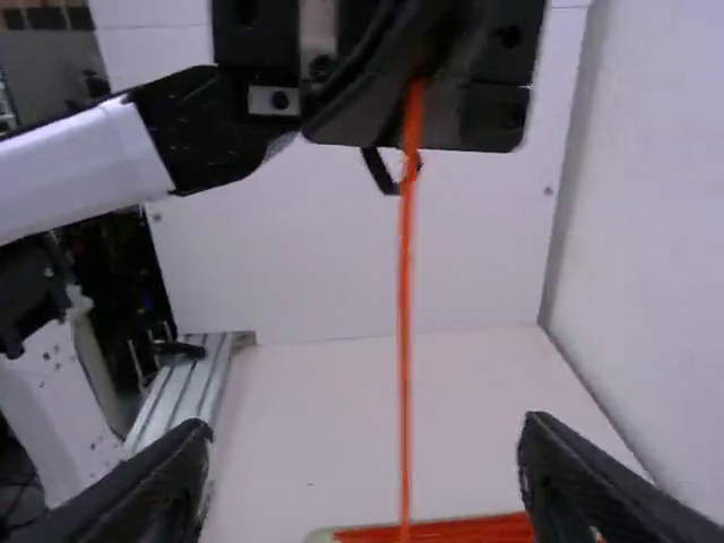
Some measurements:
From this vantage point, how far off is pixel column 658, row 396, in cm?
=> approx. 64.7 centimeters
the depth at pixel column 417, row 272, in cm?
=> approx. 90.0 centimeters
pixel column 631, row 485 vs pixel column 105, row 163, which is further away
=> pixel column 105, row 163
